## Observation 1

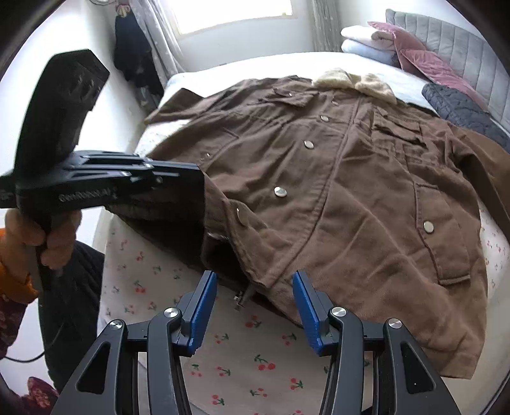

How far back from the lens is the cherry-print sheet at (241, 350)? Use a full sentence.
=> The cherry-print sheet at (241, 350) is at a depth of 5.5 inches.
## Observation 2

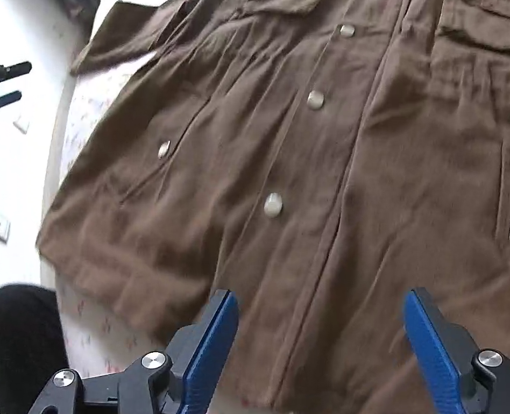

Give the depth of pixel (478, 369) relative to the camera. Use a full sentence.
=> Pixel (478, 369) has a depth from the camera of 2.4 inches.
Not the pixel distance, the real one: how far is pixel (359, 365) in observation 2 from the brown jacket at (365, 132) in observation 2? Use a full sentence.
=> Taking depth into account, pixel (359, 365) in observation 2 and the brown jacket at (365, 132) in observation 2 are 7.1 inches apart.
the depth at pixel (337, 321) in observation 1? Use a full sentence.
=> The camera sees pixel (337, 321) in observation 1 at a depth of 2.7 inches.
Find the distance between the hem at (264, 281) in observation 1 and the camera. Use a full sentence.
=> The camera sees the hem at (264, 281) in observation 1 at a depth of 6.2 inches.
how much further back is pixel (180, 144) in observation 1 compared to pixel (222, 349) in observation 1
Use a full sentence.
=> Behind pixel (222, 349) in observation 1, at a greater camera distance, sits pixel (180, 144) in observation 1, by 7.5 inches.
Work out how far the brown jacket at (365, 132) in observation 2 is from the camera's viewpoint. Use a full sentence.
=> Relative to the camera, the brown jacket at (365, 132) in observation 2 sits at a depth of 10.0 inches.
